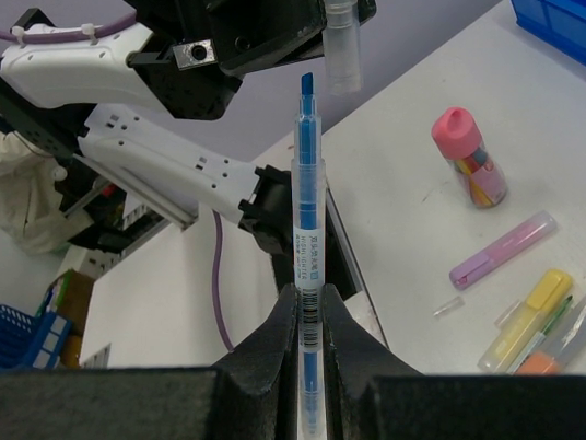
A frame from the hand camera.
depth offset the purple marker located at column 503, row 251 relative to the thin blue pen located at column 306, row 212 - 29.9cm
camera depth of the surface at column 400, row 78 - 70.9cm
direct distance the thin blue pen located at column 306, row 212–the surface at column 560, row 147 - 45.0cm
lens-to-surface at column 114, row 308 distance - 88.0cm
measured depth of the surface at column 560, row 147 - 45.9cm
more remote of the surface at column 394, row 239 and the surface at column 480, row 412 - The surface at column 394, row 239
